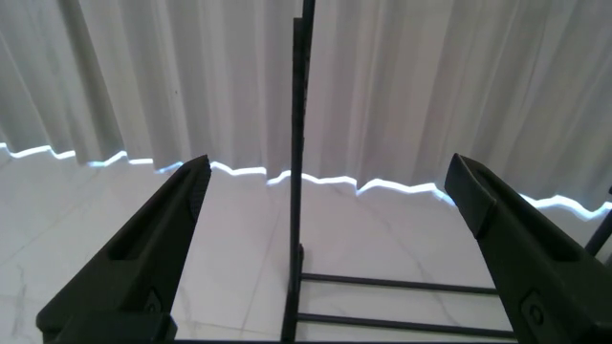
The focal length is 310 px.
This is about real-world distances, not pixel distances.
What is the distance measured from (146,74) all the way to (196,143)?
35.9 cm

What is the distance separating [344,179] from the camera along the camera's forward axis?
146.1cm

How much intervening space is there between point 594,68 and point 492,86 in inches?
13.04

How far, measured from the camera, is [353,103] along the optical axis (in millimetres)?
1294

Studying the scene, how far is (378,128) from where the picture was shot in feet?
4.38

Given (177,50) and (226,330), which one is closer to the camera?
(226,330)

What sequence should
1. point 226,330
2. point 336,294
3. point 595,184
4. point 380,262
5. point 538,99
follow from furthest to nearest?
point 595,184 → point 538,99 → point 380,262 → point 336,294 → point 226,330

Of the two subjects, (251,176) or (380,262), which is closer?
(380,262)

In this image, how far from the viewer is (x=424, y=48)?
3.779 feet

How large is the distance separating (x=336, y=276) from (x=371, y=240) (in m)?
0.24

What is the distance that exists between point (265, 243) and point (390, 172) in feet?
2.24

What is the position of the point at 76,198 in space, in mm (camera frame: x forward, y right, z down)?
(1252, -927, 104)

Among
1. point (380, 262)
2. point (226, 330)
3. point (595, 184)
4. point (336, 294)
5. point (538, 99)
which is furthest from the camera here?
point (595, 184)

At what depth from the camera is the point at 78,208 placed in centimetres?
119.6

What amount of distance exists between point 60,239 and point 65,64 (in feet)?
2.40

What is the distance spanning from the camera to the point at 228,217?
1.20 meters

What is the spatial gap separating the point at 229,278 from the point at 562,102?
1381 mm

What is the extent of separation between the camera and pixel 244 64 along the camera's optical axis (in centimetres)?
125.0

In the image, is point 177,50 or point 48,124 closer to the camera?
point 177,50

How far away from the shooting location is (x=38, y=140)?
5.064ft

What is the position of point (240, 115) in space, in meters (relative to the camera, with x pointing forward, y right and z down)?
(1.363, -0.281, -0.252)

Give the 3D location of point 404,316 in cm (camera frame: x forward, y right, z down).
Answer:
(87.7, 28.1, 40.9)

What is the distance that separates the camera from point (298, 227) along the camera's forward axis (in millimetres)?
725
